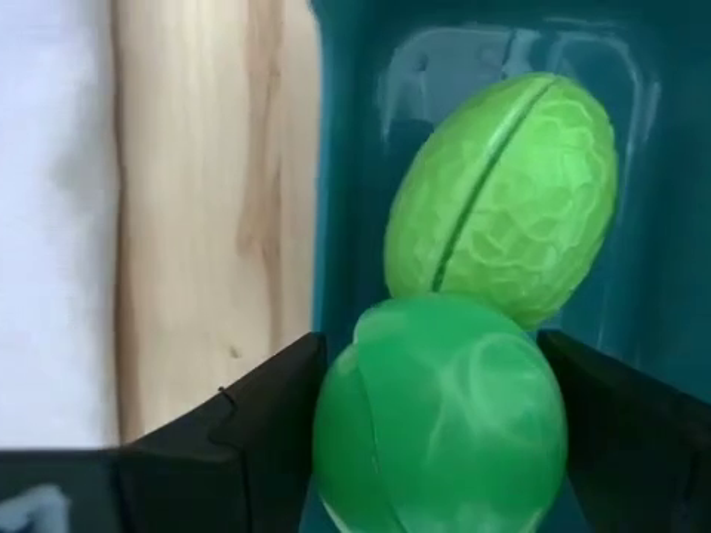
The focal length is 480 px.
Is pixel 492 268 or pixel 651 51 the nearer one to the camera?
pixel 492 268

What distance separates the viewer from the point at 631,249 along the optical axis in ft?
0.45

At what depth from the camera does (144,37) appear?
14.1 cm

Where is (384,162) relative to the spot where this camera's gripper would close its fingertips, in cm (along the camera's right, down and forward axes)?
(-0.9, -5.0, 3.2)

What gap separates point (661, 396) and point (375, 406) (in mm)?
43

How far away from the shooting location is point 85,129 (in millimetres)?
138

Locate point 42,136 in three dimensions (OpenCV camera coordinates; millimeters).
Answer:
(-85, -35, 136)

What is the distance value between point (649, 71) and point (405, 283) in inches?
3.68

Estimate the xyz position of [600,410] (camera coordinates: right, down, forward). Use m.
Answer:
(0.040, 0.024, 0.076)

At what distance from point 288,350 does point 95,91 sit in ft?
0.32

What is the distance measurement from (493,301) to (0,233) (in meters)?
0.14

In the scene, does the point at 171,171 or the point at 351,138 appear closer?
the point at 351,138

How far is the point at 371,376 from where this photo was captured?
0.08m

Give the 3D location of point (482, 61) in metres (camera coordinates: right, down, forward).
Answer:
(0.036, -0.058, 0.134)

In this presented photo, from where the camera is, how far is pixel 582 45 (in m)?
0.13

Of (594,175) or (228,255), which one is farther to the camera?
(228,255)

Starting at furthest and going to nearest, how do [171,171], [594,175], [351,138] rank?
[171,171], [351,138], [594,175]

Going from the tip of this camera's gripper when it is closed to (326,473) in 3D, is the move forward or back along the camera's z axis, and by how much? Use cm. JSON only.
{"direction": "back", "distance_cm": 2.9}

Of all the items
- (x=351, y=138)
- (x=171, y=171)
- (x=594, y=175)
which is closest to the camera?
(x=594, y=175)

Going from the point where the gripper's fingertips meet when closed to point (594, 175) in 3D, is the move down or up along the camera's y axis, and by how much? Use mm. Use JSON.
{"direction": "up", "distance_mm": 38}

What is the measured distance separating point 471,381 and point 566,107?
0.06 m

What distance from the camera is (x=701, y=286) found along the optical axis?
0.371ft

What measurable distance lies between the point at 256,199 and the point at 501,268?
7.9 centimetres

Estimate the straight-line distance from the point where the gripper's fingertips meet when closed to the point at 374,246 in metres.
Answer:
0.05

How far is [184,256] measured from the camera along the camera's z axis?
152mm

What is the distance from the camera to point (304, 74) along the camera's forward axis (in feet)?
0.46

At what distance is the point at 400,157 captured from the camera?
14.0 cm
